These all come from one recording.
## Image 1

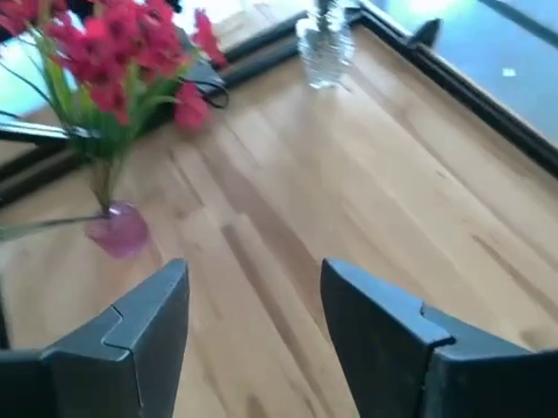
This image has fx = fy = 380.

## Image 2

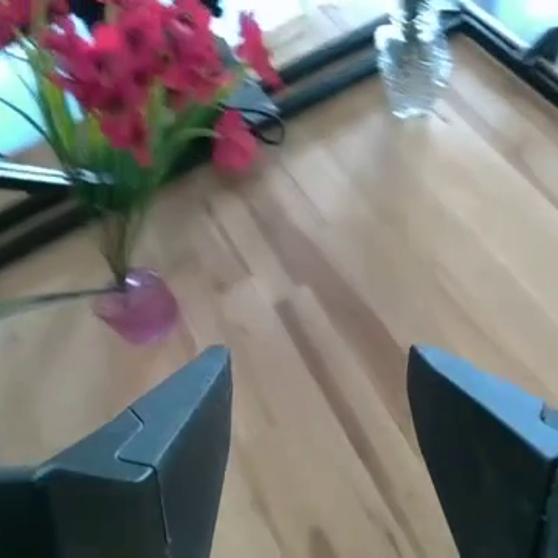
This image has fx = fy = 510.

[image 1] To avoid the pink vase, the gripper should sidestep right.
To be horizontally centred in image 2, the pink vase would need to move right.
